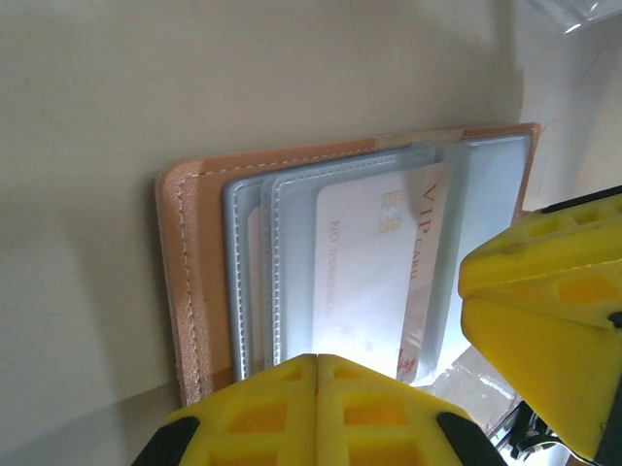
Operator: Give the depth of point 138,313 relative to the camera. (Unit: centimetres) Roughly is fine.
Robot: 8 cm
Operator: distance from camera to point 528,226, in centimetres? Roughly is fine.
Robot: 12 cm
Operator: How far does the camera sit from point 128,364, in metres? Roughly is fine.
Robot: 0.08 m
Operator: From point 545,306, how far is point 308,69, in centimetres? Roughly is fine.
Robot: 8 cm
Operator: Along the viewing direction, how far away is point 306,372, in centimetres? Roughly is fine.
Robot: 8 cm
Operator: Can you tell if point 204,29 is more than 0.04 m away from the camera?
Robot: yes
